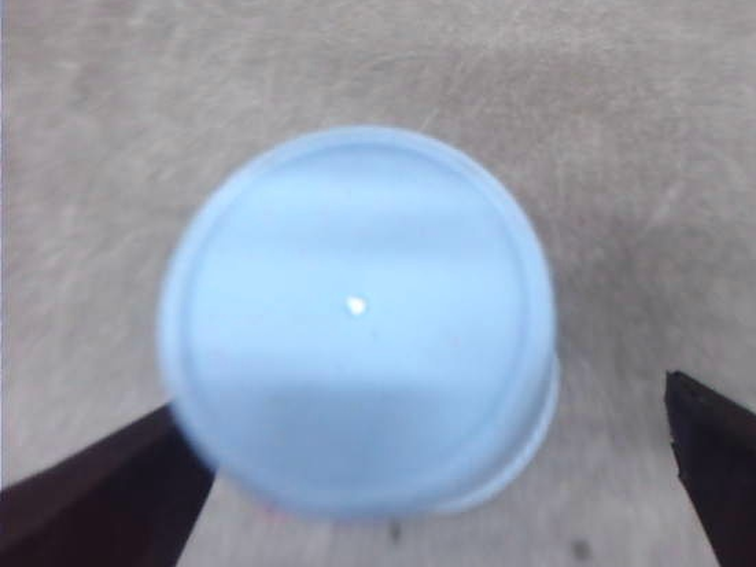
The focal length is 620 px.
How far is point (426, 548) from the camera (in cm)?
18.4
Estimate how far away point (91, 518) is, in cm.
7.8
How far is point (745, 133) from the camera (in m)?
0.214
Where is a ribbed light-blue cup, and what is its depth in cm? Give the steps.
Pixel: (358, 309)
Edges: (344, 128), (367, 516)
Apparent size = √((367 − 344)² + (516 − 128)²) = 389 px
Physical size ≈ 6.0 cm
Depth = focal length × physical size ÷ apparent size = 620 × 6.0 ÷ 389 = 9.6 cm
